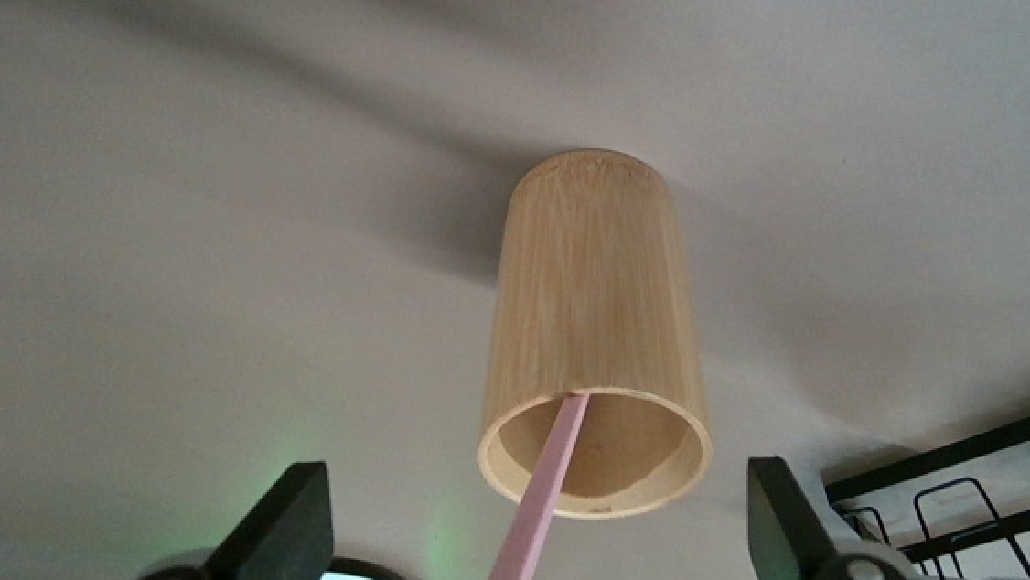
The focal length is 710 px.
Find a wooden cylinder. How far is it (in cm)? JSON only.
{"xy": [591, 328], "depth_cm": 23.2}
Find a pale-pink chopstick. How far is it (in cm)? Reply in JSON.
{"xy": [536, 518], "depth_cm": 16.4}
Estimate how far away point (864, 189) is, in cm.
32.2
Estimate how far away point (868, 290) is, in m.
0.365
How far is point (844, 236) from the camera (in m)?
0.341
